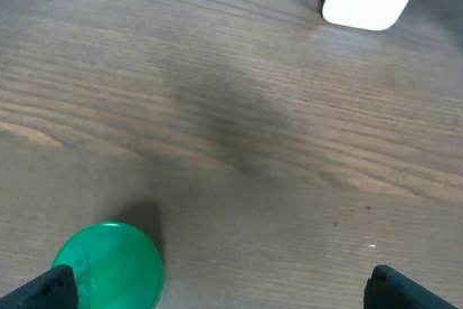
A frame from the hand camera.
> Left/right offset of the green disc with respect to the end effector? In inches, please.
2.5 left
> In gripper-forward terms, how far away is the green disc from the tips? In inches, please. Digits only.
3.7
